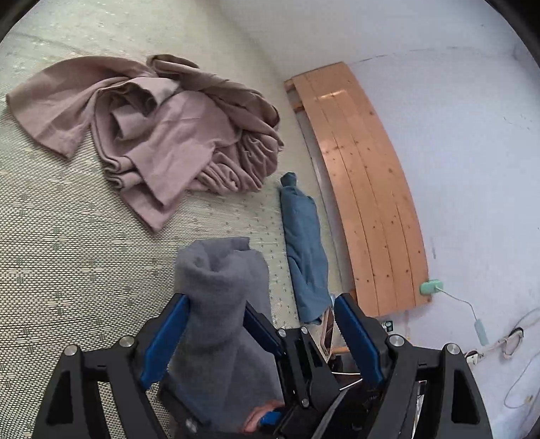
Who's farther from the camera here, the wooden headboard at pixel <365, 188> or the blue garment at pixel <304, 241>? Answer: wooden headboard
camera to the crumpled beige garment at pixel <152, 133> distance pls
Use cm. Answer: 18.6
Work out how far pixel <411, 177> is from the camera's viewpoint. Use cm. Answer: 96.5
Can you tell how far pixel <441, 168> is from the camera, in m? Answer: 0.887
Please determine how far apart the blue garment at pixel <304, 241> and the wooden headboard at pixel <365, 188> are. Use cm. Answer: 68.2
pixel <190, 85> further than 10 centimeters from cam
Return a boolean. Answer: true
